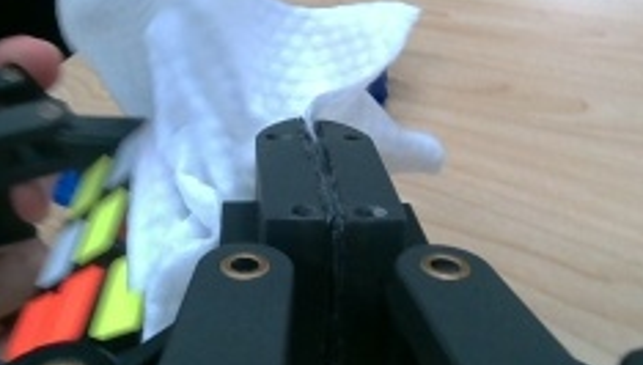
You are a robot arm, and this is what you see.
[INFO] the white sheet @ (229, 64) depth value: 13.8 centimeters.
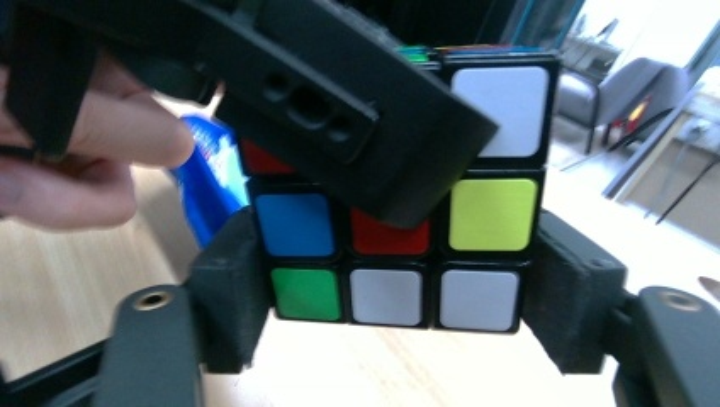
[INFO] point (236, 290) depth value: 6.8 centimeters.
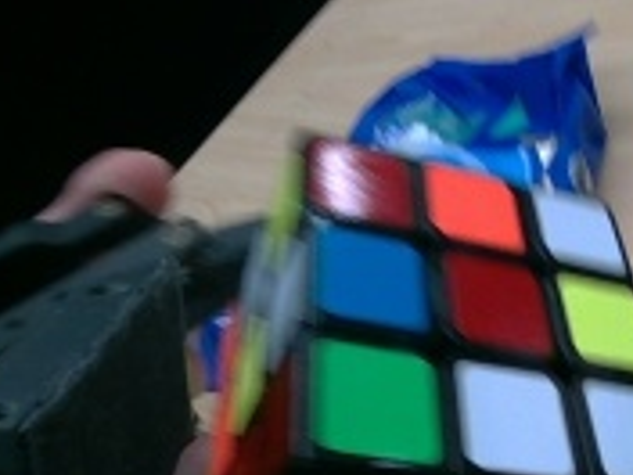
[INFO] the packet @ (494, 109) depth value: 35.2 centimeters.
